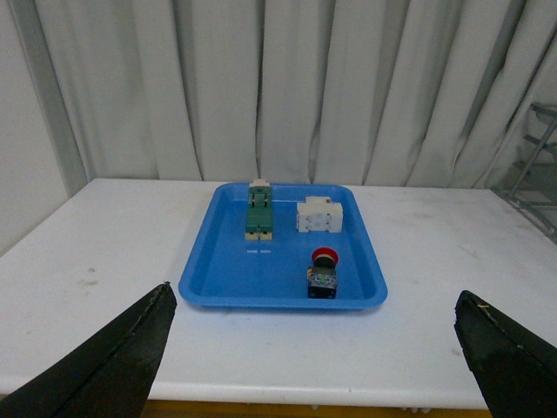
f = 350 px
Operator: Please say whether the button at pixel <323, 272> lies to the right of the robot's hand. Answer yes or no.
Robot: Yes.
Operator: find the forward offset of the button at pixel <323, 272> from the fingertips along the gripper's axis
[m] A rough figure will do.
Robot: 0.28 meters.
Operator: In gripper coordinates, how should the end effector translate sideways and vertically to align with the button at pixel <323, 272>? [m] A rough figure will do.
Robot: 0.05 meters to the right and 0.22 meters down.
